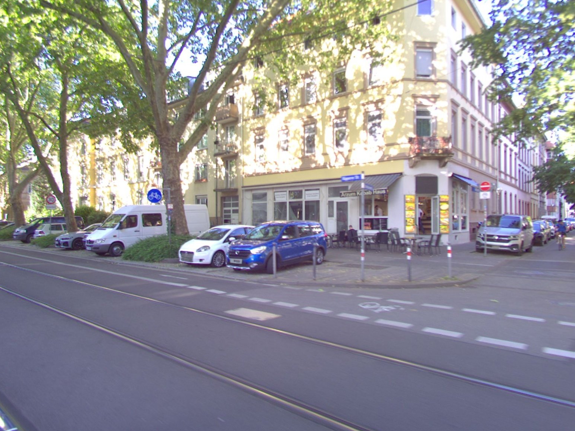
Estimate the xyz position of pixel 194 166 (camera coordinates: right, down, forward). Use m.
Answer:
(-8.40, -4.32, 33.45)

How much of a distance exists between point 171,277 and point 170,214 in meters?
5.48

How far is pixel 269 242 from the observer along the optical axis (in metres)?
12.3

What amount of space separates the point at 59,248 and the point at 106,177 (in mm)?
26225

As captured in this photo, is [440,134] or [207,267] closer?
[207,267]

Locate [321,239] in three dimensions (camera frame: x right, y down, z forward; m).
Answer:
(1.31, 0.87, 14.32)

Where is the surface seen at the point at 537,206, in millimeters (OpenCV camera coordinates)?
(36920, -1310, 56333)

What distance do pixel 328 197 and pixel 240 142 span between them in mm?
9450

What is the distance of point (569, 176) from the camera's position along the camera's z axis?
3905cm

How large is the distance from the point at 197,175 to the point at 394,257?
21917mm

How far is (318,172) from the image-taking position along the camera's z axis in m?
24.9

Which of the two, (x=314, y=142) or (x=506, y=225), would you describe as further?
(x=314, y=142)

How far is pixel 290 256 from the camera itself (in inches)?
498

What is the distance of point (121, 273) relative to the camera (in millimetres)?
12456

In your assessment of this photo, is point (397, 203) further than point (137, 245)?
Yes

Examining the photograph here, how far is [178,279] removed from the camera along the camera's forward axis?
37.2ft

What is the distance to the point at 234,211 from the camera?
1203 inches

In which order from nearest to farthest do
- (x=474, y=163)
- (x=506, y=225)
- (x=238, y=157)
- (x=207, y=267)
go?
1. (x=207, y=267)
2. (x=506, y=225)
3. (x=474, y=163)
4. (x=238, y=157)

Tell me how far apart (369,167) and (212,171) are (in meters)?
14.7

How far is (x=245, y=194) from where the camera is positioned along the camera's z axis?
1157 inches

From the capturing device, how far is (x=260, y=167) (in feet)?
92.9

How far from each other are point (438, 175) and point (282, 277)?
1369 centimetres

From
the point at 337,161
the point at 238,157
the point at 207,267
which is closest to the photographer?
the point at 207,267
